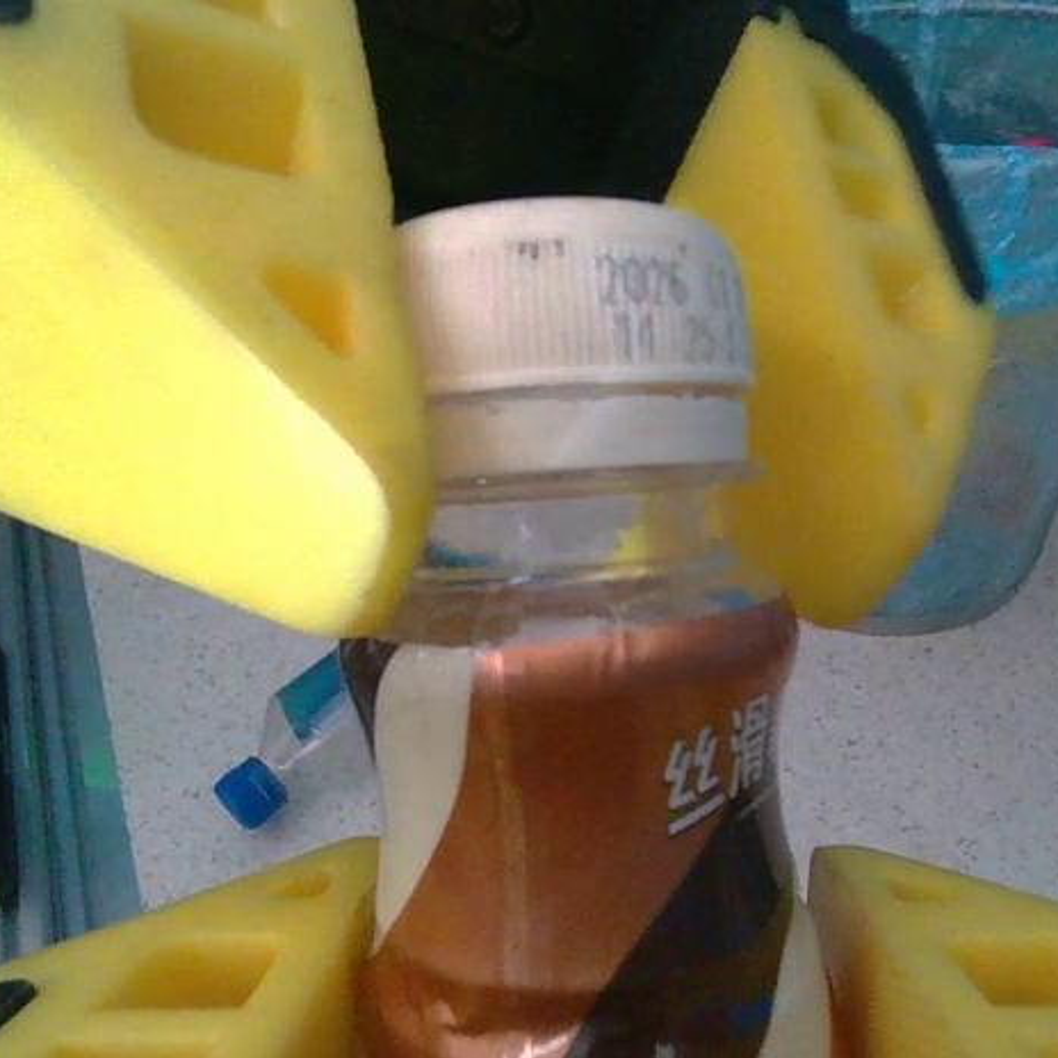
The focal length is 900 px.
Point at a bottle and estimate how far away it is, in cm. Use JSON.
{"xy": [591, 929], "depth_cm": 6.0}
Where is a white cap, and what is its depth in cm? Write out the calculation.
Location: (578, 320)
Edge pixels: (571, 199), (588, 467)
Span in the image = sqrt((588 - 571)**2 + (467 - 199)**2) = 269 px
Actual span ~ 1.8 cm
Depth = focal length * actual span / span in the image = 900 * 1.8 / 269 = 6.0 cm
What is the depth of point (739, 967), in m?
0.063
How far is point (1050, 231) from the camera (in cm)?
33.5
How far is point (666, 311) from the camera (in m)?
0.062
